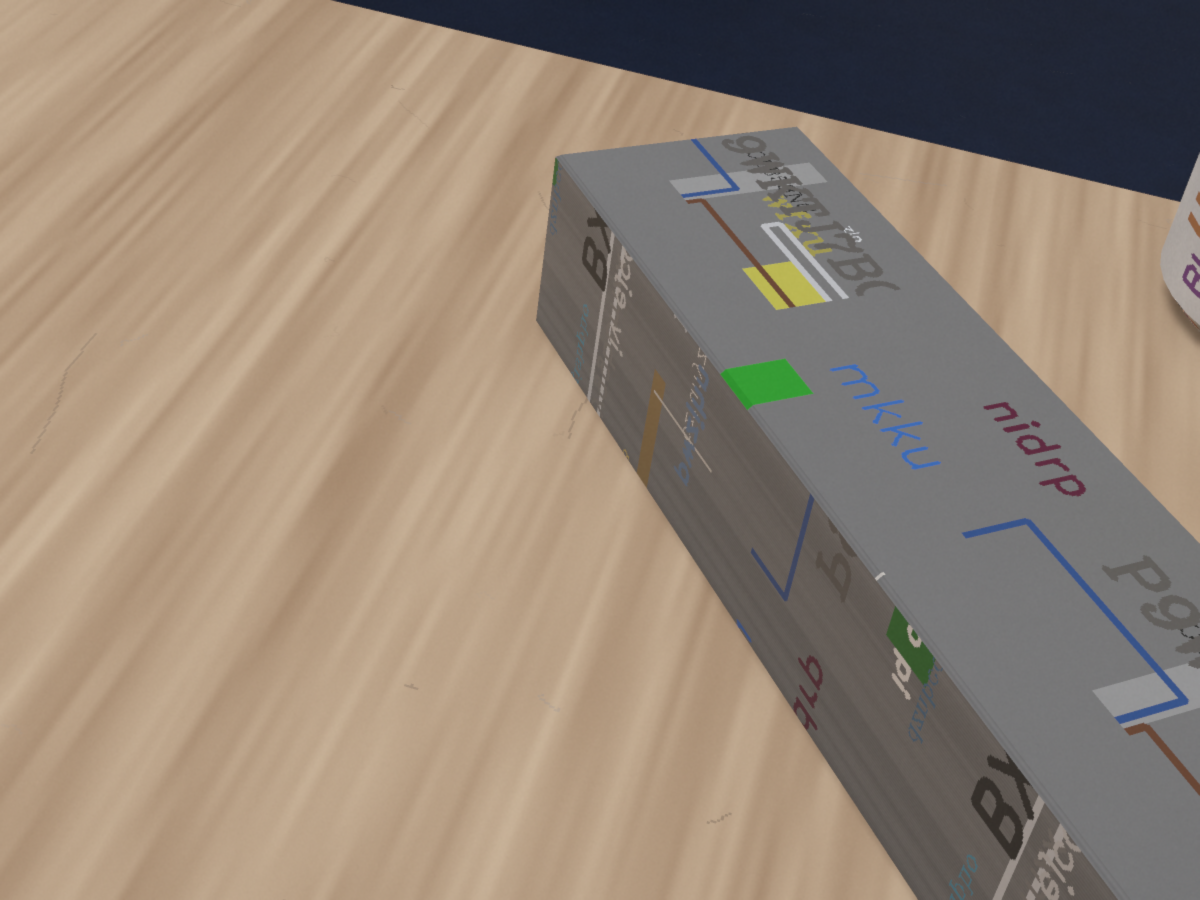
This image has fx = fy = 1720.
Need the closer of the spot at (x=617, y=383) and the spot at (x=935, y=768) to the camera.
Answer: The spot at (x=935, y=768).
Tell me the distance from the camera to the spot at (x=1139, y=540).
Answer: 23.8 centimeters.
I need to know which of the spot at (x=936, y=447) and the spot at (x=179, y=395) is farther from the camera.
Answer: The spot at (x=179, y=395).
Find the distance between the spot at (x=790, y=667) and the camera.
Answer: 25.3 centimeters.
